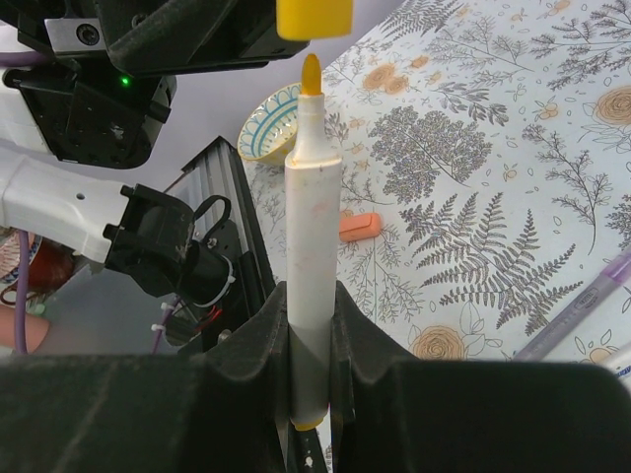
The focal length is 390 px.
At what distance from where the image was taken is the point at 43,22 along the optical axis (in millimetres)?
187

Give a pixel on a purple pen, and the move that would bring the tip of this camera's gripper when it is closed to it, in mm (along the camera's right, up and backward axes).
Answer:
[582, 305], offset (164, -21, -85)

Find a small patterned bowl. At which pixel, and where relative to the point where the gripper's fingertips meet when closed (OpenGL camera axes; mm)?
[266, 124], offset (-66, 178, -379)

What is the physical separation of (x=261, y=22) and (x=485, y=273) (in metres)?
0.252

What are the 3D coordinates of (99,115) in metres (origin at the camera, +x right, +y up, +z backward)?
(-0.119, 0.069, -0.211)

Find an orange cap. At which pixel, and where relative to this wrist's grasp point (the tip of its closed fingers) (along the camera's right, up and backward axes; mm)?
[360,226], offset (43, 33, -215)

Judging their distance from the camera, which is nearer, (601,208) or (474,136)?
(601,208)

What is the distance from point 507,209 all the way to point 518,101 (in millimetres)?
117

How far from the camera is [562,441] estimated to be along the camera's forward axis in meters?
0.030

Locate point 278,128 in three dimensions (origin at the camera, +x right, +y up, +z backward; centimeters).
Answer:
(-5.1, 15.4, -53.1)

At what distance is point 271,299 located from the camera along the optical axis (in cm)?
12.0

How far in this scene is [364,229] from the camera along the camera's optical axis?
14.26 inches

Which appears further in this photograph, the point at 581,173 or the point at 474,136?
the point at 474,136

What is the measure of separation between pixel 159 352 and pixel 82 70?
1.194 feet

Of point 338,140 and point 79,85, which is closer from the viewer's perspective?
point 79,85

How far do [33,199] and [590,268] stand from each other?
42.1 centimetres

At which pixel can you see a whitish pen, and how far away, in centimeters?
(313, 246), 9.2 centimeters

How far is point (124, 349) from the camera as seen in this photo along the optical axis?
522mm

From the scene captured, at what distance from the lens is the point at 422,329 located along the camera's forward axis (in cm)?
29.6

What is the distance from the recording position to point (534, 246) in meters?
0.278

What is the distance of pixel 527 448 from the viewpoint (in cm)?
3.0
